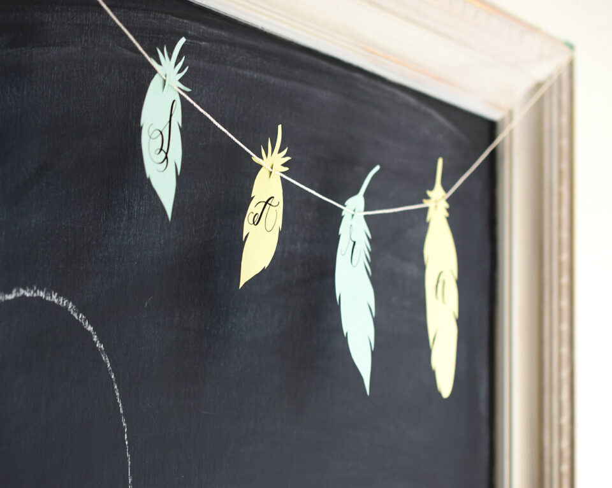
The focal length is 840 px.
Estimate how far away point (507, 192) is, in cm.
69.2
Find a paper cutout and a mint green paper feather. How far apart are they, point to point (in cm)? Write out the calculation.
Paper cutout: pixel (442, 287), depth ≈ 63.0 cm
Mint green paper feather: pixel (356, 283), depth ≈ 56.6 cm
Gap in the image plane ≈ 6.8 cm
Depth gap = 63.0 − 56.6 = 6.4 cm
Total distance = √(gap in the image plane² + depth gap²) = √(6.8² + 6.4²) = 9.3 cm
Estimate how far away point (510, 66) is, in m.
0.69
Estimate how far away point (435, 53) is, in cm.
63.9
